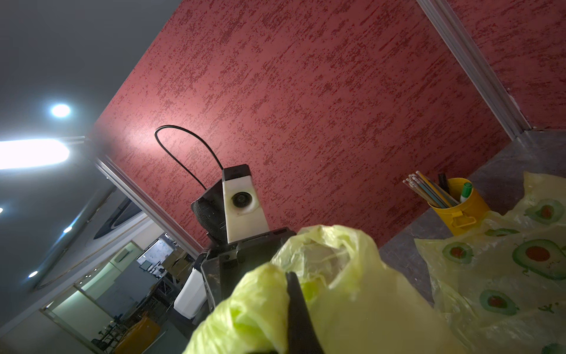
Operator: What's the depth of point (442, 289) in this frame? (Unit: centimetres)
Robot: Roughly 42.4 centimetres.
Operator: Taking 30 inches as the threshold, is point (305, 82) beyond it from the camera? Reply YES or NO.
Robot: NO.
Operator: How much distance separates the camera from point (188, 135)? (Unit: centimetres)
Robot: Roughly 65.1 centimetres.
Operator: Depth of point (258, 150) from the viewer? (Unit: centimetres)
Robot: Roughly 65.2 centimetres.
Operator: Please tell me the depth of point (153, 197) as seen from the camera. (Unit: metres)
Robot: Roughly 0.702 metres.
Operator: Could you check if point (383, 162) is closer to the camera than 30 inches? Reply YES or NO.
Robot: YES.
